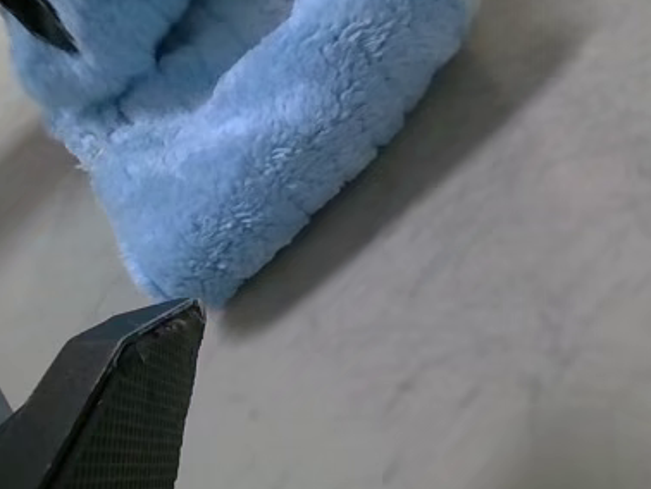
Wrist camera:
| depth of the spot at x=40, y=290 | 0.223 m |
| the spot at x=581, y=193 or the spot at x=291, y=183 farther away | The spot at x=291, y=183 |
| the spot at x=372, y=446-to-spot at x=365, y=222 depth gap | 0.036 m |
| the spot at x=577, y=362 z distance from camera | 0.120 m |
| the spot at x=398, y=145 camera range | 0.176 m |
